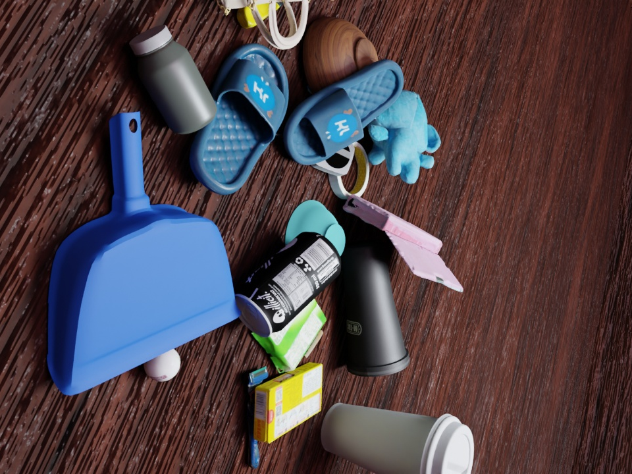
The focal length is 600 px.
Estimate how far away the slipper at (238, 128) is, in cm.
74.2
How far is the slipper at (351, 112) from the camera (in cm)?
86.7
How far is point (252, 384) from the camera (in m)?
0.823
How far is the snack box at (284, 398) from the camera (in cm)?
87.2
